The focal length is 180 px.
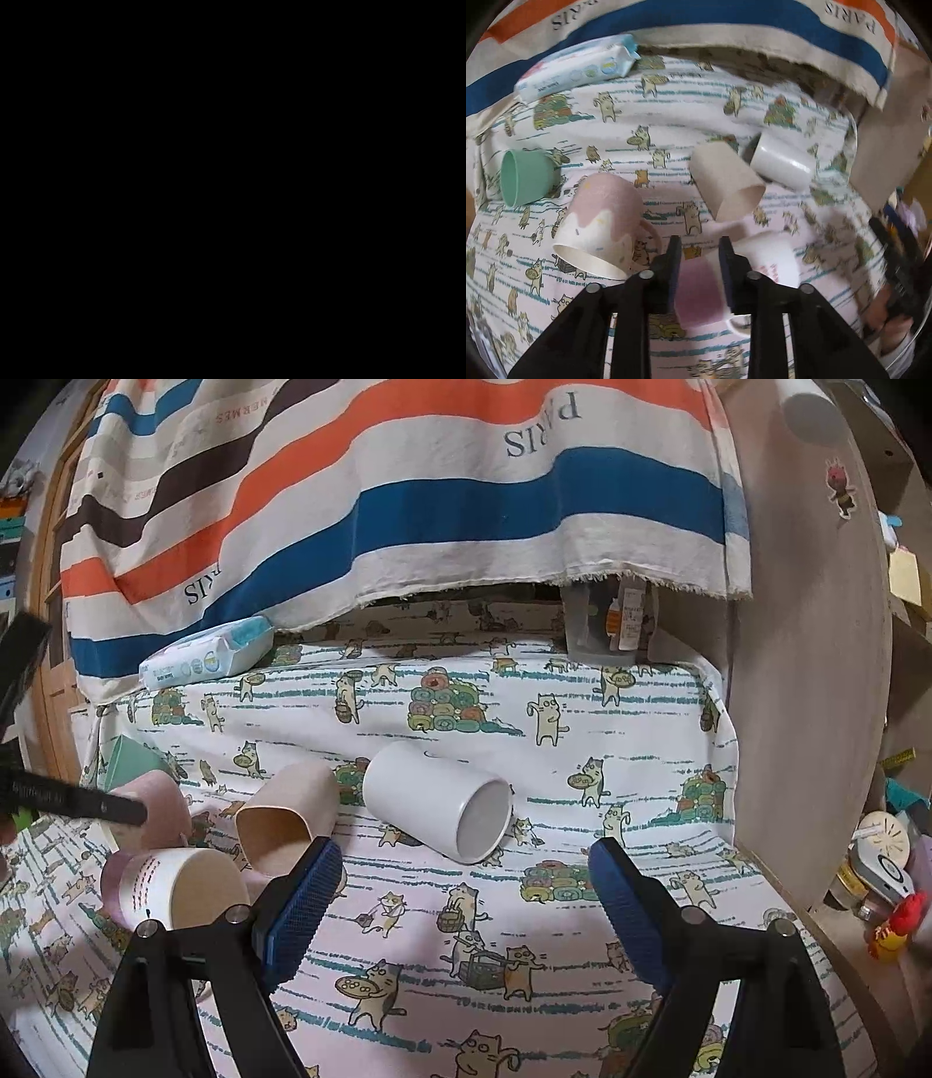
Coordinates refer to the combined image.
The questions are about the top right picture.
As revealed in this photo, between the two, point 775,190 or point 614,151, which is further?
point 775,190

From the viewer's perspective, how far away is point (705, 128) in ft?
0.94

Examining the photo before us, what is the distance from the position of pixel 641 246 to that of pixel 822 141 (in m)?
0.45

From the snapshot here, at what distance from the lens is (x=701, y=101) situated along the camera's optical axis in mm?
245

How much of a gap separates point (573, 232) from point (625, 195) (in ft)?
0.21

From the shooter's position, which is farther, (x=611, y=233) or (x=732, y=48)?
(x=732, y=48)

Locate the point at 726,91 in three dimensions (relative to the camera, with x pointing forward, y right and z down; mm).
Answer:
(240, 44, -158)

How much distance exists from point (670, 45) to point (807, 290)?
0.36 m

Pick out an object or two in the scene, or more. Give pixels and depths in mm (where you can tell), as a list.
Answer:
- pink-and-white glazed mug [602, 215]: 137 mm
- white cylindrical cup [783, 166]: 271 mm
- mint green plastic cup [524, 177]
- beige tumbler [725, 183]: 205 mm
- striped hanging cloth [728, 17]
- mauve-and-white handled ceramic mug [700, 293]: 116 mm

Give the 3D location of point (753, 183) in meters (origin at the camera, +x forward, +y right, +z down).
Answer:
(0.204, 0.065, -0.014)

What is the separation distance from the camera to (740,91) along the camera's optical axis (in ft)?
0.80

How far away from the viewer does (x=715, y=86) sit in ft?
0.76

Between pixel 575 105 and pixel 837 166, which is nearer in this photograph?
pixel 575 105

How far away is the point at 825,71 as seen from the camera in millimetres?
231

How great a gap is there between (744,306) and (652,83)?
10.39 inches

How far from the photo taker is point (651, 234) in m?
0.21

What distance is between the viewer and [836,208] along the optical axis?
0.982ft

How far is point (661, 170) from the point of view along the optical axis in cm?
29.4
